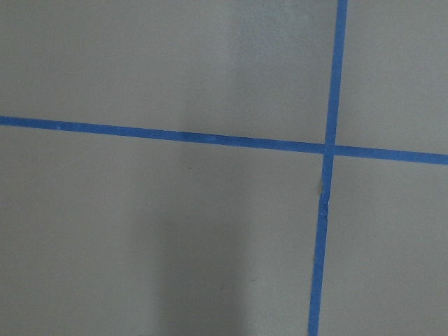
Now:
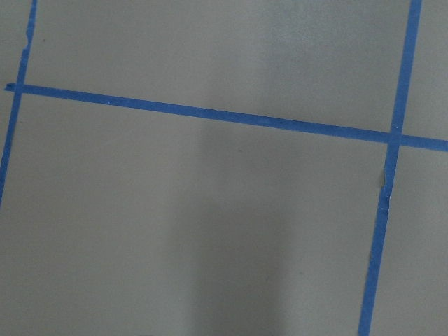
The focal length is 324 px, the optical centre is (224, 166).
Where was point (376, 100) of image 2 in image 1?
[311, 115]
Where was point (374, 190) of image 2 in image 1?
[313, 198]
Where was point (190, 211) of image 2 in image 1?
[144, 229]
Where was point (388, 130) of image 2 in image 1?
[323, 142]
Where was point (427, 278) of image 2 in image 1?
[365, 275]
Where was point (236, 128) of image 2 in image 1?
[184, 147]
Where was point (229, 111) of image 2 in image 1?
[177, 131]
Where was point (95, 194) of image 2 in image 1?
[50, 219]
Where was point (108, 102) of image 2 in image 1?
[57, 127]
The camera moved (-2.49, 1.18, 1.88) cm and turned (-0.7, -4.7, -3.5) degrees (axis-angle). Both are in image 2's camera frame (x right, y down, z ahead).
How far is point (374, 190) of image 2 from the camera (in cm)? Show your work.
Match in image 1: (313, 198)
Lens distortion: small
With the camera's turn undone = (313, 198) rotated by (0.7, 4.7, 3.5) degrees = (340, 201)
Disparity in x = 340 - 374 = -34 px
Pixels from centre = 340 - 224 = 116 px
Depth = (focal length · move right - pixels from centre · move ahead) / disparity = (324 · (-2.49) - 116 · 1.88) / (-34) = (-806.76 - 218.08) / (-34) = -1024.84 / (-34) = 30.1 cm
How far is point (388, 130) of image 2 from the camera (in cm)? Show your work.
Match in image 1: (323, 142)
Lens distortion: small
With the camera's turn undone = (323, 142) rotated by (0.7, 4.7, 3.5) degrees = (354, 144)
Disparity in x = 354 - 388 = -34 px
Pixels from centre = 354 - 224 = 130 px
Depth = (focal length · move right - pixels from centre · move ahead) / disparity = (324 · (-2.49) - 130 · 1.88) / (-34) = (-806.76 - 244.4) / (-34) = -1051.16 / (-34) = 30.9 cm
